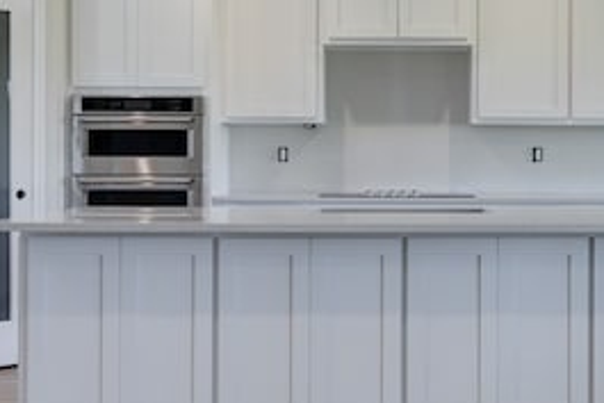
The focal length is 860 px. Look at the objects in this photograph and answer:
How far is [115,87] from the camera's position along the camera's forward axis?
487 centimetres

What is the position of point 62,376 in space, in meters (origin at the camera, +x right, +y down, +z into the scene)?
(-0.86, 0.62, 3.17)

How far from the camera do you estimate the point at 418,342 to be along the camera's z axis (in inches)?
124

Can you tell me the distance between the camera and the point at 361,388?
315cm

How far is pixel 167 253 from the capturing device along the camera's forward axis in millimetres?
3124

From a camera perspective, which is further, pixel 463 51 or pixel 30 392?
pixel 463 51

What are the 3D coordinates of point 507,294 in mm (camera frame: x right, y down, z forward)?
(750, 338, 3120)

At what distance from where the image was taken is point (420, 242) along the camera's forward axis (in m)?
3.11

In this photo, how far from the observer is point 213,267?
10.3 feet

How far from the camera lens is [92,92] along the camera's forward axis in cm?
488

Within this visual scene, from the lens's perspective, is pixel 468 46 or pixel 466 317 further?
pixel 468 46

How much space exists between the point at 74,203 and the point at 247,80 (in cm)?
123

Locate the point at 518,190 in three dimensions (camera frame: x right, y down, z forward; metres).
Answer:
(1.39, -0.08, 5.43)

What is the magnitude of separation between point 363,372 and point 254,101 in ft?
7.82

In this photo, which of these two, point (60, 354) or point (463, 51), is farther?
point (463, 51)

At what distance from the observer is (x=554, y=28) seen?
16.5ft

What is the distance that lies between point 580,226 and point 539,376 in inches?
23.4

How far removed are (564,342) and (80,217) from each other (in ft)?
5.97

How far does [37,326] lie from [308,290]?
0.98m

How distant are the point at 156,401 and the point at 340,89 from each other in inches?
111

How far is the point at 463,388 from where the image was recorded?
10.3 ft
